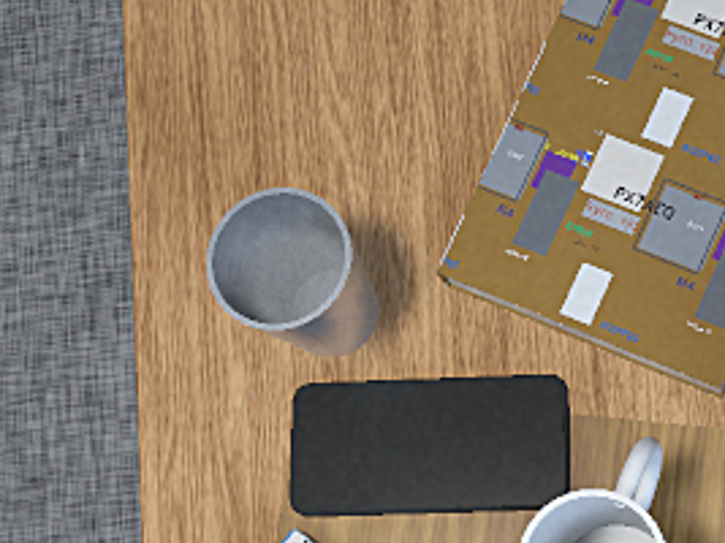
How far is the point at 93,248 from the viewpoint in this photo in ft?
5.669

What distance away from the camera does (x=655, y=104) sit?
3.031 feet

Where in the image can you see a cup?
(291, 272)

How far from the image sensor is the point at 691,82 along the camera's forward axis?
0.922 meters

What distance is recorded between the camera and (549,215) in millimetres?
921

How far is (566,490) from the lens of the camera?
0.895 m
